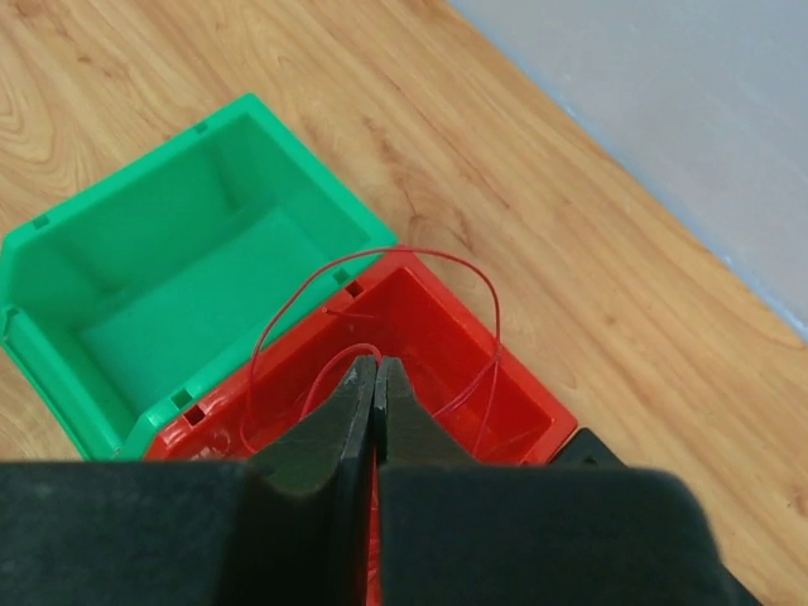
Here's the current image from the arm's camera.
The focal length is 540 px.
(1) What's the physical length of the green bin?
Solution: Approximately 0.182 m
